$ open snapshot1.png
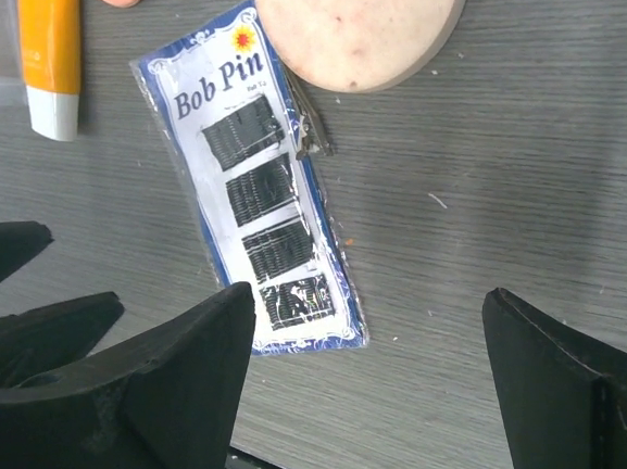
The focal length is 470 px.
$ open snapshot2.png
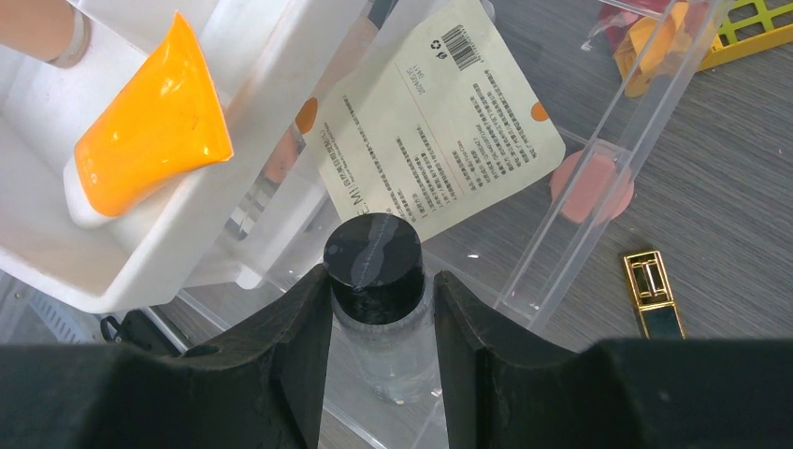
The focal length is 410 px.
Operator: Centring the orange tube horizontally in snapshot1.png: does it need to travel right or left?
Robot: right
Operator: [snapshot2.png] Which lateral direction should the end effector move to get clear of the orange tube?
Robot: right
